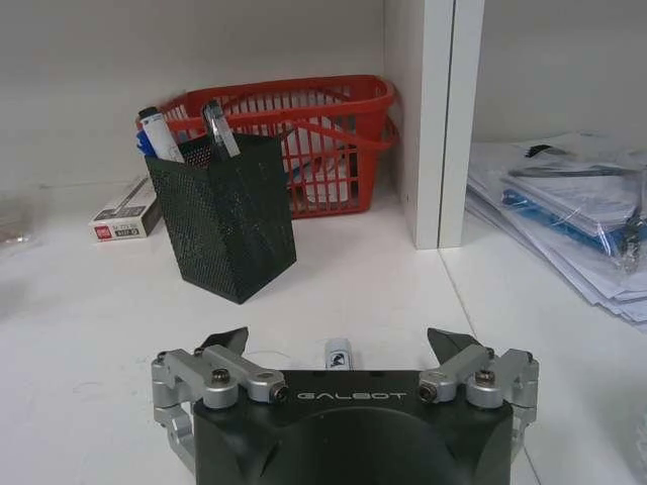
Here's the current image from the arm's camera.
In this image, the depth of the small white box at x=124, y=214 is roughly 41.3 cm.
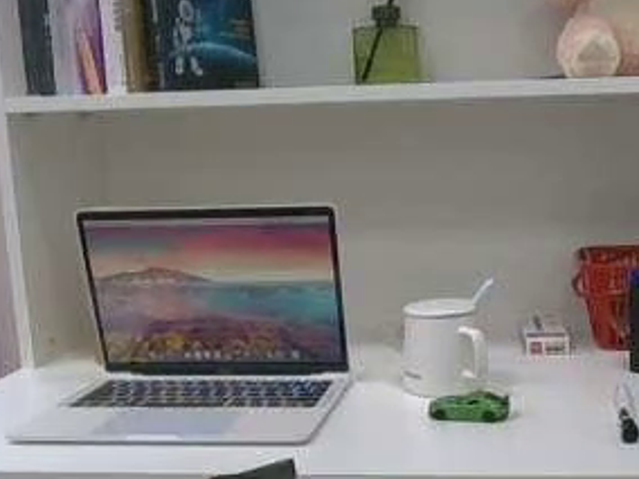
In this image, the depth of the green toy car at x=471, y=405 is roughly 86.9 cm.
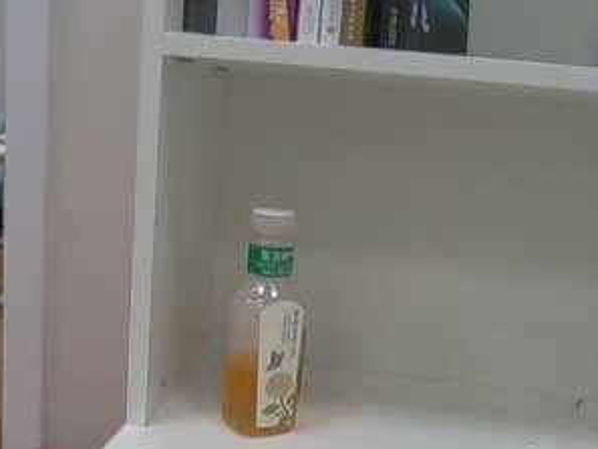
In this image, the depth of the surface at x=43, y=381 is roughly 98.6 cm.
